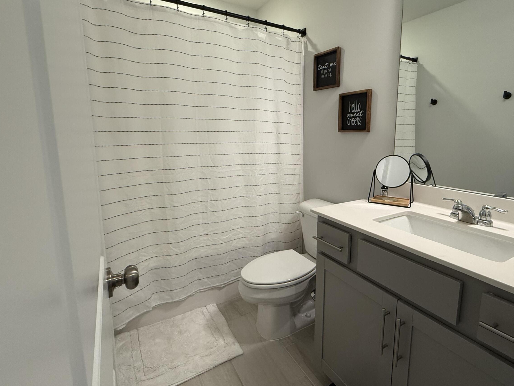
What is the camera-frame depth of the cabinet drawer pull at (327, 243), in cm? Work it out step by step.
Edges: (312, 236), (342, 250)
Real span parallel to the image plane ≈ 15.0 cm
Span in the image = √((342 − 312)² + (250 − 236)²) = 33 px
Focal length ≈ 270 px
Distance from the camera = focal length × real span ÷ span in the image = 270 × 15.0 ÷ 33 = 122.7 cm
